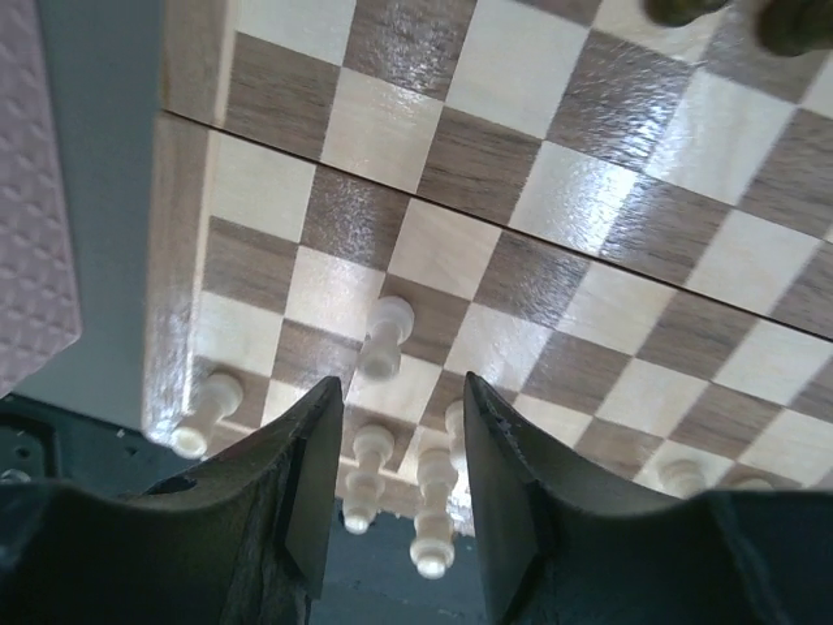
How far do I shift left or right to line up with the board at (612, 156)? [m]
0.061 meters to the right.
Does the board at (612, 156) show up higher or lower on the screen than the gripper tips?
Higher.
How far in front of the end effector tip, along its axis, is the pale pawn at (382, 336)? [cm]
About 2.3 centimeters.
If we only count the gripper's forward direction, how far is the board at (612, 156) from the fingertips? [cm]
About 5.0 centimeters.
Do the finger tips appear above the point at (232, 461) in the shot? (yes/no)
Yes.
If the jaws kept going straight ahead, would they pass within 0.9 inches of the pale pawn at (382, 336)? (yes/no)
Yes.
